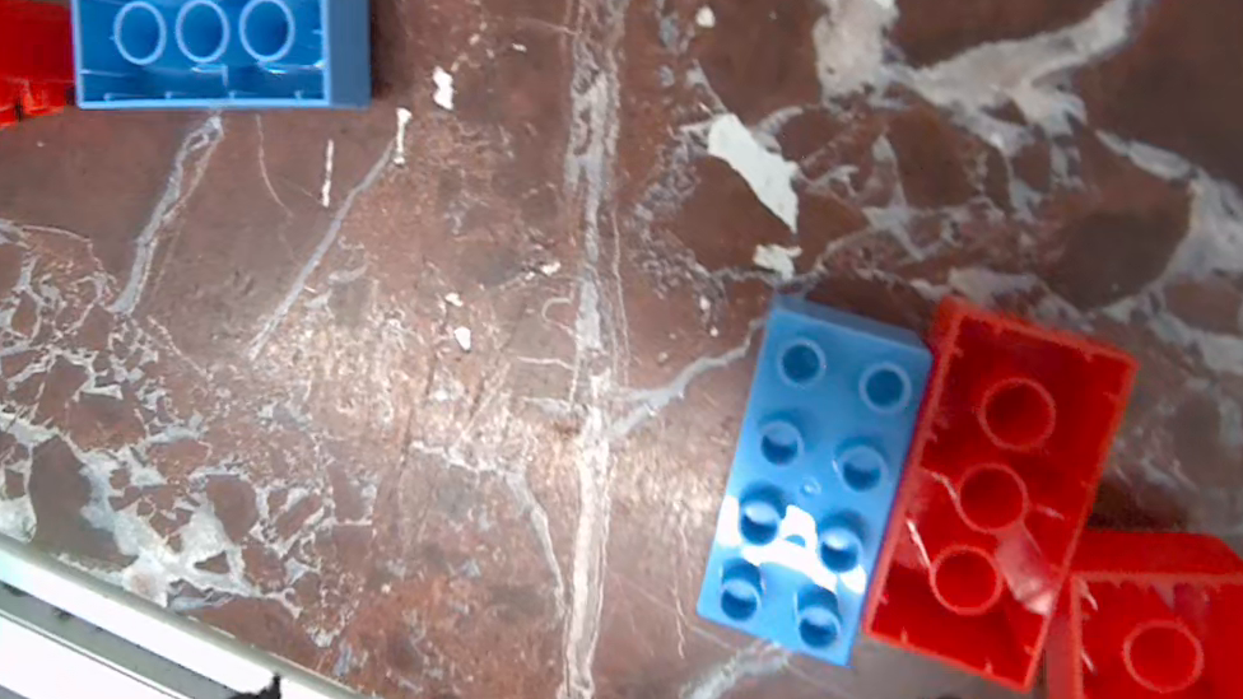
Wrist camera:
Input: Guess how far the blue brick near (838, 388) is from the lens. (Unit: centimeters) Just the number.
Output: 17.1
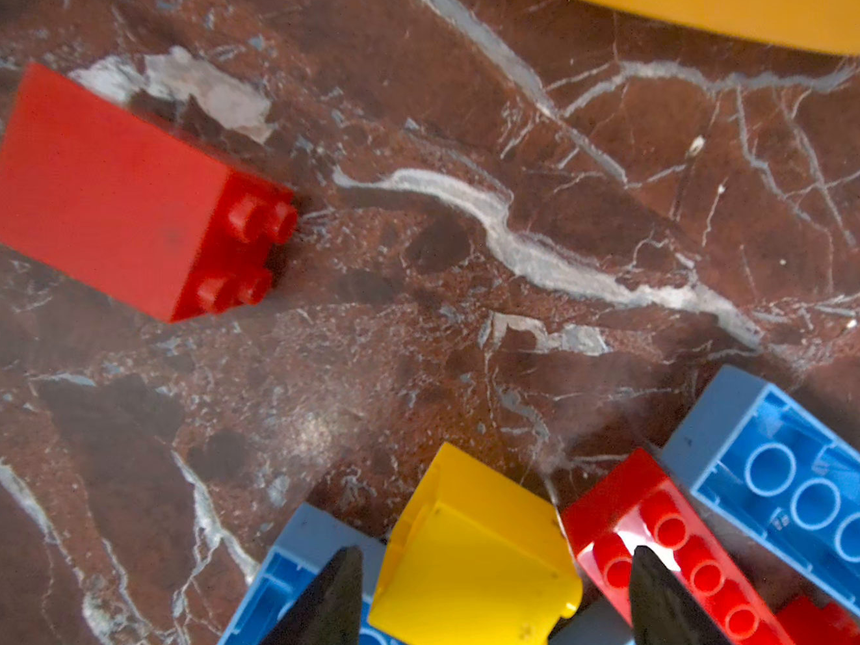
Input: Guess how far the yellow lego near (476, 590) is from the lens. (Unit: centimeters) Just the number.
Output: 9.6
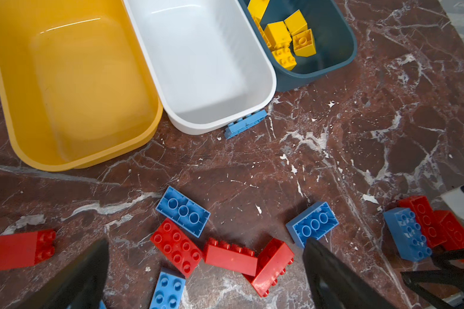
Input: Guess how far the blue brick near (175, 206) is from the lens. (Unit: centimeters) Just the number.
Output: 25.5
